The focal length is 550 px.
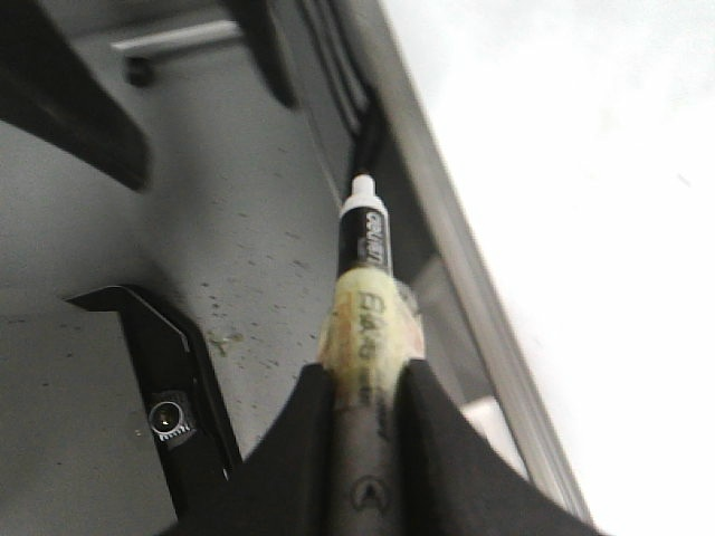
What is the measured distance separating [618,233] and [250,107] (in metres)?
1.097

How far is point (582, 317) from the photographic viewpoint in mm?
231

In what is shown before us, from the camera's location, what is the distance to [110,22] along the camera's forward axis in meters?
1.236

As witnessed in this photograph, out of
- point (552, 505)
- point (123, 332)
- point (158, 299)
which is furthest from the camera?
point (158, 299)

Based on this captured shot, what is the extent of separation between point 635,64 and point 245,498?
214mm

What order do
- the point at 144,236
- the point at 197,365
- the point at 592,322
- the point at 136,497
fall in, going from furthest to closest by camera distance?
the point at 144,236, the point at 197,365, the point at 136,497, the point at 592,322

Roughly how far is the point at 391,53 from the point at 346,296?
20.0cm

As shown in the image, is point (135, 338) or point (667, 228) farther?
point (135, 338)

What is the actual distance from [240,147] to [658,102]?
1.056 metres

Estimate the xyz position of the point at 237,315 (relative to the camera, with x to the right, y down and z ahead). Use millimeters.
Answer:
(-244, 116, 1072)

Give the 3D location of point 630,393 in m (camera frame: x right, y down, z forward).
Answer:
(0.107, 0.055, 0.220)

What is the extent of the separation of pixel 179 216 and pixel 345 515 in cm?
111.3

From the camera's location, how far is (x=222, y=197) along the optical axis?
3.757 ft

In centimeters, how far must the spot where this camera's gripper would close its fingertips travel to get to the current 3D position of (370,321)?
1.8

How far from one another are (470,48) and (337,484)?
0.223 meters

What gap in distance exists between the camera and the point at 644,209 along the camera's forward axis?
0.213 m

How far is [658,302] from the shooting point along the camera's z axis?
212mm

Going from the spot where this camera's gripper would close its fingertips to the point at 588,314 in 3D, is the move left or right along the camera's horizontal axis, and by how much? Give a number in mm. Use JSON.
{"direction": "right", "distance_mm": 94}

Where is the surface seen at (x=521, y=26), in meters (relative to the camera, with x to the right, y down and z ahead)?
(0.070, -0.101, 0.243)

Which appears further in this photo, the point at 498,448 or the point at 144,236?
the point at 144,236

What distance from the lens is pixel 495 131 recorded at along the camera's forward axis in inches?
9.97

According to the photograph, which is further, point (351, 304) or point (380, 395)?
point (351, 304)

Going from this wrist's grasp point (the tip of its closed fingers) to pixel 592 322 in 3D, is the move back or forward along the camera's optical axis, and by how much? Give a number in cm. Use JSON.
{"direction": "forward", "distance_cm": 11.1}

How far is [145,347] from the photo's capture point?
2.986 ft

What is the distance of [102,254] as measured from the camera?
1096 mm

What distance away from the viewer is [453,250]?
0.876 feet

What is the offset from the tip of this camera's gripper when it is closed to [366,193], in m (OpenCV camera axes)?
(0.001, -0.051, 0.048)
